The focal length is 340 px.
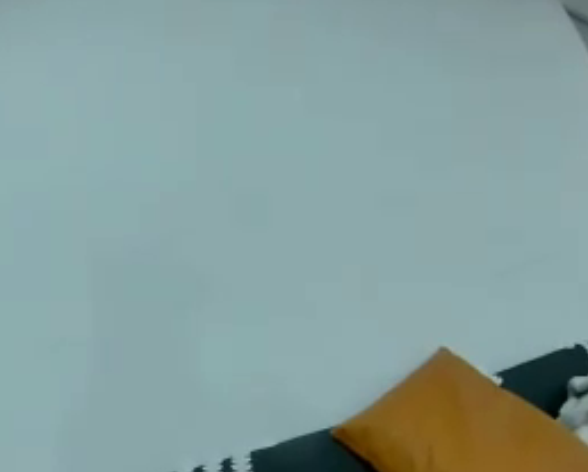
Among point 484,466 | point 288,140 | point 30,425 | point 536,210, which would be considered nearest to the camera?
point 484,466

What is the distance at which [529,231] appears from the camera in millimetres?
1039

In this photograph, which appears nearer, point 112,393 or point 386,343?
point 112,393

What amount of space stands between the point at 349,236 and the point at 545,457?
642mm

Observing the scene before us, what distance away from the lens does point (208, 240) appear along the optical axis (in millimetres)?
777

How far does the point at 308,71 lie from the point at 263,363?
76.9 cm

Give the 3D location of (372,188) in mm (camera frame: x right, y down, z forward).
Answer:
(196, -125, 915)

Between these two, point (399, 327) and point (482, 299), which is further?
point (482, 299)

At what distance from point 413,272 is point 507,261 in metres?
0.34

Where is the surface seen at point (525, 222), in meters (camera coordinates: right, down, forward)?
(0.723, -0.089, 1.042)

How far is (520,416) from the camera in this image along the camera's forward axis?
0.59m

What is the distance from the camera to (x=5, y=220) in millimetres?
691

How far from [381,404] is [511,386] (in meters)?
0.44

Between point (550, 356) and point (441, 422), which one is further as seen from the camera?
point (550, 356)

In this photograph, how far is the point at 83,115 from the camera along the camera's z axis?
0.80 m

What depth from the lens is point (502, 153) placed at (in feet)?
3.58

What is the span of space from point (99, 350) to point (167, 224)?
315mm

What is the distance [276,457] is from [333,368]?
0.806ft

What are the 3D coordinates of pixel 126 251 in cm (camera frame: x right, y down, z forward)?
(-36.4, 1.7, 72.9)

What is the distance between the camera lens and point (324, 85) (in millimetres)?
973

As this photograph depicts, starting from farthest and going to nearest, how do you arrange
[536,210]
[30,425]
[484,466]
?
[536,210] > [30,425] > [484,466]

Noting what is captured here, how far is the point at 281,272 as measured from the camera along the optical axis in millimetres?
794

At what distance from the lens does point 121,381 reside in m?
0.64
